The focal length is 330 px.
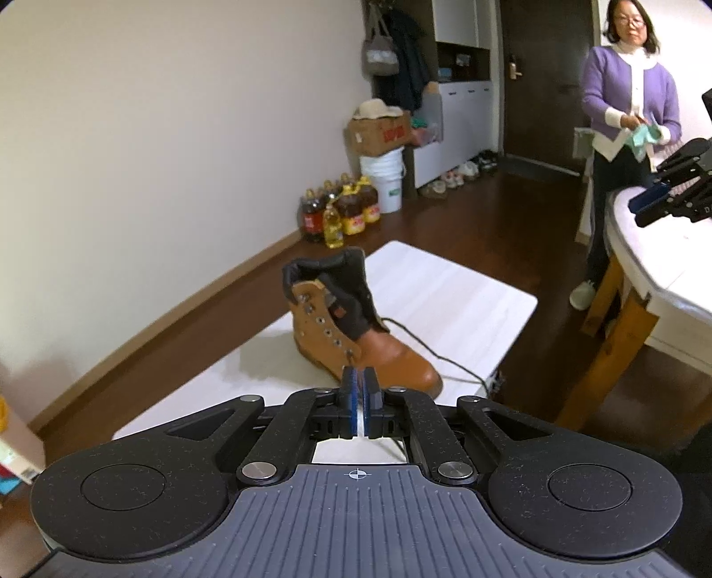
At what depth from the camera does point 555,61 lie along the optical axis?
2.31 m

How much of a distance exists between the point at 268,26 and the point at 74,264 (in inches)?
65.21

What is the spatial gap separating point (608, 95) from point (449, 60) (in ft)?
7.69

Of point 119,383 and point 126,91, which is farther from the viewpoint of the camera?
point 119,383

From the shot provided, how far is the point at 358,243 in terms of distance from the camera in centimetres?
214.9

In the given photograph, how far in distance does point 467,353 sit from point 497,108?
3487mm

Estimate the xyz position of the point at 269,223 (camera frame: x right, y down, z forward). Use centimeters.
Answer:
(-54.8, -44.4, 204.5)

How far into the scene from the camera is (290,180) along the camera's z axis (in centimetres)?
202.2

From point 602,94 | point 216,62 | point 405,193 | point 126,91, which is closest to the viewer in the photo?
point 602,94

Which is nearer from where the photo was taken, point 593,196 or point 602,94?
point 602,94

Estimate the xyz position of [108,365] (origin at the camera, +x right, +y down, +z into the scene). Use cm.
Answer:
(-141.9, 41.2, 149.3)

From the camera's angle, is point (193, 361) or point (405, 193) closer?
point (193, 361)

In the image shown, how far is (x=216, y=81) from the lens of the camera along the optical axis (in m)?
1.38

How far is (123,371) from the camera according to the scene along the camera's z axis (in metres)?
1.49

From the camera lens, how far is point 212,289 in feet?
6.21

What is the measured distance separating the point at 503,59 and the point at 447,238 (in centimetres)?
242.9

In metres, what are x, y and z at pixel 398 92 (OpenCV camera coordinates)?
(0.327, -1.531, 2.194)

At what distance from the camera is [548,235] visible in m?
2.03

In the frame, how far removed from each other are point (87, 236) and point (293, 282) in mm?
1406

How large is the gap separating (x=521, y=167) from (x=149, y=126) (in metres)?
3.40

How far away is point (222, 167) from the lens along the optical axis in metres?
1.64

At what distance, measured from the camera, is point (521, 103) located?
2.86 meters

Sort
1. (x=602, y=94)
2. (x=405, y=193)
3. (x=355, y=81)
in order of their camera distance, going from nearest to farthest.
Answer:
(x=602, y=94) < (x=355, y=81) < (x=405, y=193)
